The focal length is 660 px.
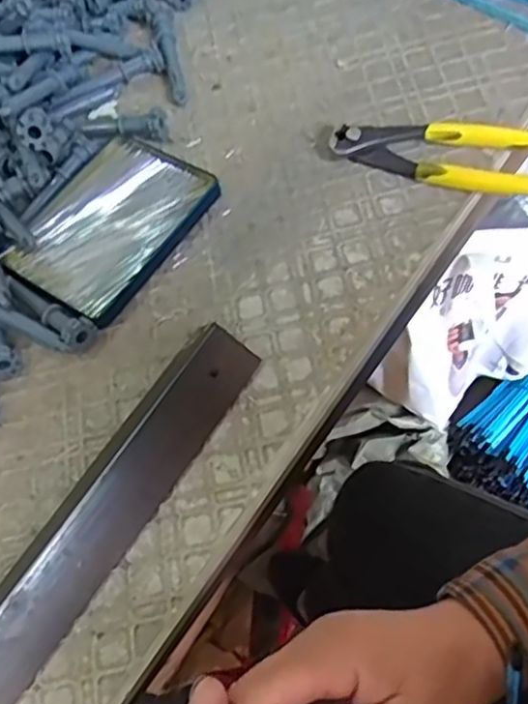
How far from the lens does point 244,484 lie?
354 millimetres

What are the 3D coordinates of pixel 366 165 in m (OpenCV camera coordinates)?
(0.067, -0.120, 0.443)

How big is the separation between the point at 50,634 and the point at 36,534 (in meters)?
0.058

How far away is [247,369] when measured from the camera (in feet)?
1.254

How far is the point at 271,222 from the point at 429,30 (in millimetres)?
191

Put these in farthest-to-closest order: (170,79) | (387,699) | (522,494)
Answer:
(522,494) > (170,79) > (387,699)

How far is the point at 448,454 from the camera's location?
94.1 cm

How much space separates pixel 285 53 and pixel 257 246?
17.2cm

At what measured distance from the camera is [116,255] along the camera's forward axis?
44.6cm

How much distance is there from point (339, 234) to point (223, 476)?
0.170m

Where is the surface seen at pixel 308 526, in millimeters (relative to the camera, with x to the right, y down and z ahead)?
(68, 266, 985)

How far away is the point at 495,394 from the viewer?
942 millimetres

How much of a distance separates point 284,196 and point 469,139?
12.2 cm

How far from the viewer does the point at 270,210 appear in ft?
1.463

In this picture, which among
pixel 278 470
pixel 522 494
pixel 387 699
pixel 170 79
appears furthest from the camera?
pixel 522 494

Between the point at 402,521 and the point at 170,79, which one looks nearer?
the point at 170,79

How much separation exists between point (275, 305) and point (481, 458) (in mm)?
635

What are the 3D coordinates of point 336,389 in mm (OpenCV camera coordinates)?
(41, 21, 371)

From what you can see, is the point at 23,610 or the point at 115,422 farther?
the point at 115,422

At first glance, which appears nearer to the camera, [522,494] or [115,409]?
[115,409]

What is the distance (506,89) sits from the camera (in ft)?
1.480

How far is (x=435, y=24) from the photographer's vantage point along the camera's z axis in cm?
49.3

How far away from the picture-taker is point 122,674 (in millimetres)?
317
